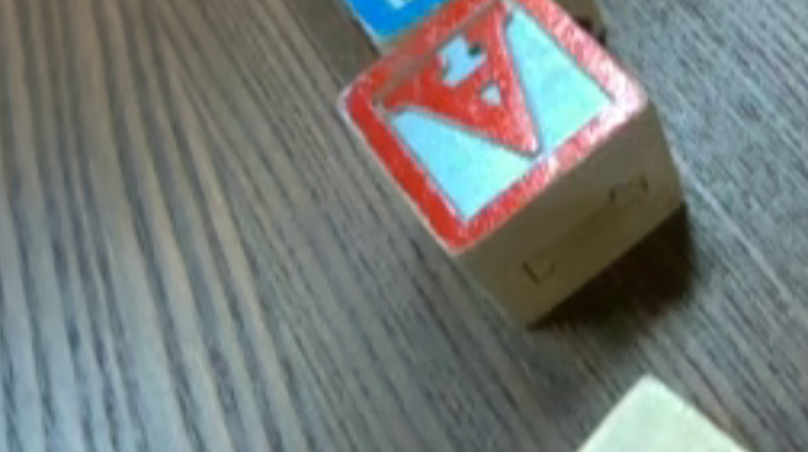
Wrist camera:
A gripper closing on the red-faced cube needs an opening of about 0.029 metres.
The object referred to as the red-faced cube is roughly 0.040 metres long.
